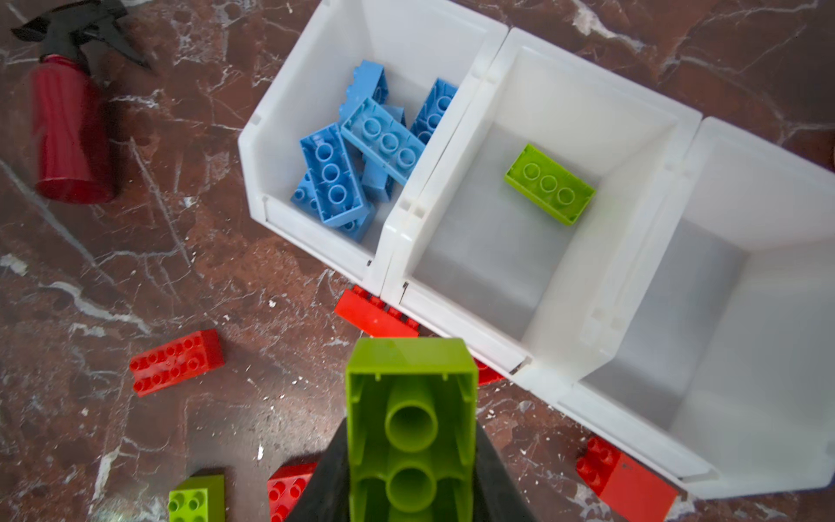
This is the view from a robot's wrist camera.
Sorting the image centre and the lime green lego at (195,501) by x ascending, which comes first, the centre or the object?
the object
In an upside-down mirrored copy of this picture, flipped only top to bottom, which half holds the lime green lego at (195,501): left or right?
left
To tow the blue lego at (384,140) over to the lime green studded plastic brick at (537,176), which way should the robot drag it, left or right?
right
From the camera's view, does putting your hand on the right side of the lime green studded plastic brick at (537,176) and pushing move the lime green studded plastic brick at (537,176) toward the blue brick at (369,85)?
yes
